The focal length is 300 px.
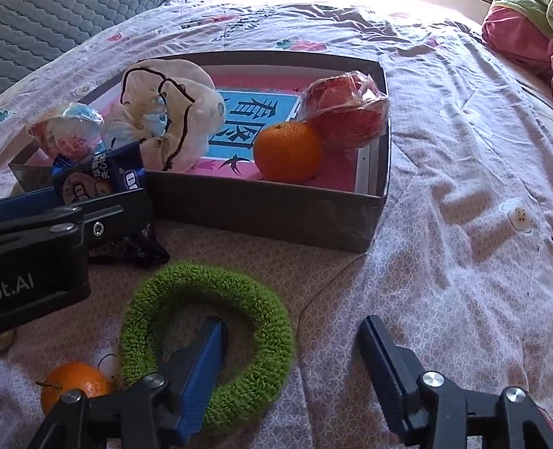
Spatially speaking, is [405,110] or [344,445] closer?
[344,445]

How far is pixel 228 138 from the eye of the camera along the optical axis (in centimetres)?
21.5

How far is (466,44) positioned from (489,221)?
56.3cm

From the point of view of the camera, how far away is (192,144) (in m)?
0.166

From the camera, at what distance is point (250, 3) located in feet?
2.034

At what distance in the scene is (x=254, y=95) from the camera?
267 mm

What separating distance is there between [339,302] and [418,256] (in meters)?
0.048

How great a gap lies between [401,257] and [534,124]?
0.301 meters

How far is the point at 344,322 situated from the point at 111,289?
0.393ft

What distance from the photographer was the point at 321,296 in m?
0.133

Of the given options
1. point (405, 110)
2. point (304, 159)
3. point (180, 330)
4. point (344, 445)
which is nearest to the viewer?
point (344, 445)

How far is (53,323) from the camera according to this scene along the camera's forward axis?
128mm

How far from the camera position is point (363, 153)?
0.188m

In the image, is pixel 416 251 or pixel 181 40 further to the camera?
pixel 181 40

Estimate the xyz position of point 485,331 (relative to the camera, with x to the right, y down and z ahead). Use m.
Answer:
(0.103, 0.051, 0.112)

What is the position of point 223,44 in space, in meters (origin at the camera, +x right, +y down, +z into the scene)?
(-0.087, -0.287, 0.403)

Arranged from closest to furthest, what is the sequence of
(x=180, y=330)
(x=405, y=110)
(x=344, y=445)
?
(x=344, y=445) → (x=180, y=330) → (x=405, y=110)

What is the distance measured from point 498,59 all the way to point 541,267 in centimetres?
67.2

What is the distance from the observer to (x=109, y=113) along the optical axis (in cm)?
18.1

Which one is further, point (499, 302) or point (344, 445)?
point (499, 302)

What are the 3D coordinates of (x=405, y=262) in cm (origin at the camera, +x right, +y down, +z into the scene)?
(6.4, 1.8, 13.6)

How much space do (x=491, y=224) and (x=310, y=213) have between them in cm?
13.1

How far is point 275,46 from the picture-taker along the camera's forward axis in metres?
0.386
